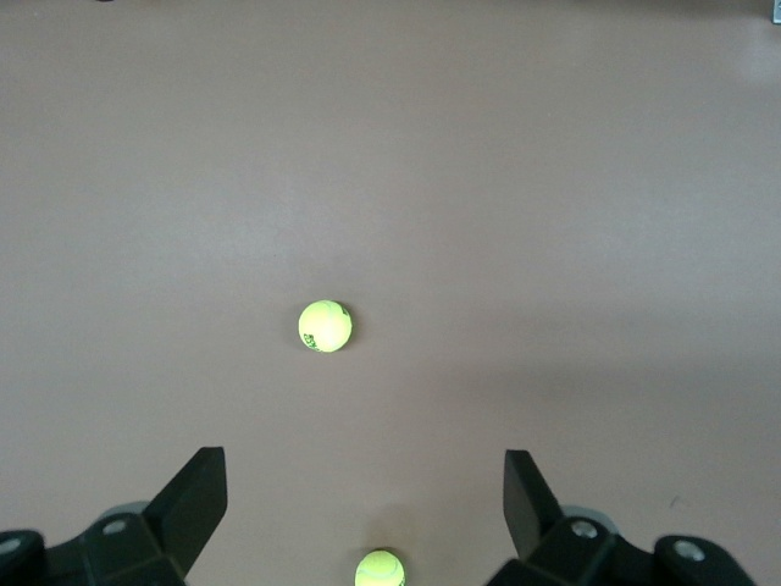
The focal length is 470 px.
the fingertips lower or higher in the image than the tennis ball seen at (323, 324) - Lower.
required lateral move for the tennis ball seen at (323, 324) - Left.
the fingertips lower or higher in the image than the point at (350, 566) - Higher.
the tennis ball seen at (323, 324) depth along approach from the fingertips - 42.9 cm.
